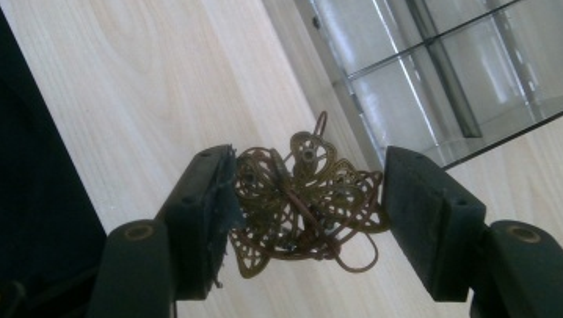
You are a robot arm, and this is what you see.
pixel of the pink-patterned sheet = not visible
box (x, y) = <446, 46>
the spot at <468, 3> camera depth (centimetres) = 20.5
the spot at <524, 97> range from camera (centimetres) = 21.1
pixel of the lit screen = no lit screen visible
